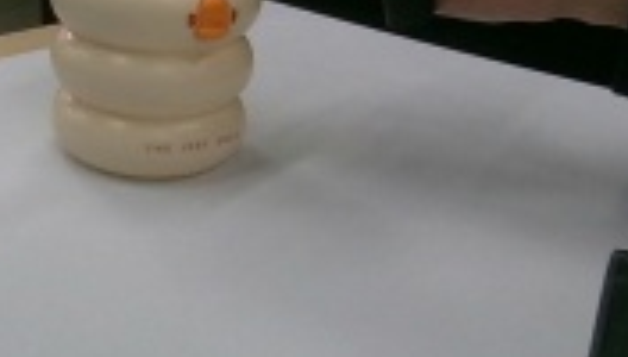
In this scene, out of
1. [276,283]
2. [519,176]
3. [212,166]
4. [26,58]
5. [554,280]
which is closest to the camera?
[276,283]

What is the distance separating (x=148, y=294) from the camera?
289 mm

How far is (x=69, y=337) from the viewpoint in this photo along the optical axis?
25.8 cm

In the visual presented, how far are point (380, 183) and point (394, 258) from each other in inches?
2.96

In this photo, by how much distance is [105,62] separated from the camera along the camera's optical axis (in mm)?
349

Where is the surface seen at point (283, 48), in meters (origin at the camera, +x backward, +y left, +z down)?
(-0.613, 0.026, -0.100)

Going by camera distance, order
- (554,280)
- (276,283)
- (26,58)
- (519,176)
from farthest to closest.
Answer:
(26,58) → (519,176) → (554,280) → (276,283)

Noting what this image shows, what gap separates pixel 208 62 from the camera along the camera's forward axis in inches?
14.06

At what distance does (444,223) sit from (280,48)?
10.73 inches

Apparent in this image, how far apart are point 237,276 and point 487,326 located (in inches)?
3.78

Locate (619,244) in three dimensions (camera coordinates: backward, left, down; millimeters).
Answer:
(-393, -136, 32)

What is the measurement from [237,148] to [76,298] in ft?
0.48

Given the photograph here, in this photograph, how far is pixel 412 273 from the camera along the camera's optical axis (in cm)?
33.7

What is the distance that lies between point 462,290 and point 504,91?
27.8cm

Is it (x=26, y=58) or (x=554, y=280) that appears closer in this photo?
(x=554, y=280)

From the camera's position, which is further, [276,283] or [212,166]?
[212,166]

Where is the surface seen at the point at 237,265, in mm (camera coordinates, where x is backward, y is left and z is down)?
(-320, 32, 36)

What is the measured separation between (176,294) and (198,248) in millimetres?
37

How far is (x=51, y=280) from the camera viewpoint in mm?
287

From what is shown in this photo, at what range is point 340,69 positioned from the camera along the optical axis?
1.904 ft

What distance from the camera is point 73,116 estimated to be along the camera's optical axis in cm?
36.9

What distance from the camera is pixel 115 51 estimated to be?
349mm

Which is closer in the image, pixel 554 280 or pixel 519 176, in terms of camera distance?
pixel 554 280
